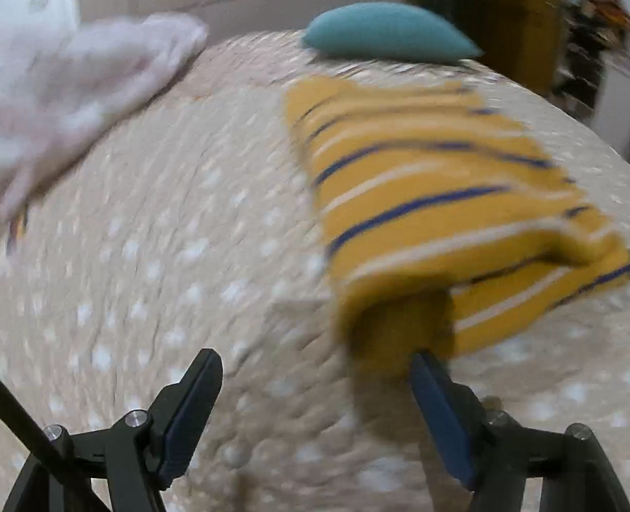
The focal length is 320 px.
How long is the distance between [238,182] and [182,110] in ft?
0.896

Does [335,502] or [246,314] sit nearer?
[335,502]

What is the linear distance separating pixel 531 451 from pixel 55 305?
26.9 cm

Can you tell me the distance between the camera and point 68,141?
336 mm

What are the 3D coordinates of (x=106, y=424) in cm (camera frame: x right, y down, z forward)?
(-10.7, 8.4, 12.0)

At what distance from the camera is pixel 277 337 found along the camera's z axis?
0.513 ft

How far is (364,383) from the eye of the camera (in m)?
0.136

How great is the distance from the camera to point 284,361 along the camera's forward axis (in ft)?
0.481

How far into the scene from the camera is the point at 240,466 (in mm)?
112

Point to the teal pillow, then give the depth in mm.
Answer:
(388, 34), 565 mm

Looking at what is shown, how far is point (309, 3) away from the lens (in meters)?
1.498

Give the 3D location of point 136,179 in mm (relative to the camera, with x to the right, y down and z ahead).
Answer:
(-182, -80, 283)

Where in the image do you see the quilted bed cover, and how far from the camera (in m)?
(156,285), 0.184 m

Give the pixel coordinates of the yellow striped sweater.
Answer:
[430,202]

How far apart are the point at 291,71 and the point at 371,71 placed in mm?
157

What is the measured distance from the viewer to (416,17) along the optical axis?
55.8cm

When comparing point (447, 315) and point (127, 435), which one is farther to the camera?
point (447, 315)

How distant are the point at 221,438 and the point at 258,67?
73.1 centimetres

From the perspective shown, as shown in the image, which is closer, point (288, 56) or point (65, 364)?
point (65, 364)

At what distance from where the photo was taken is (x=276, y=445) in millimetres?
118
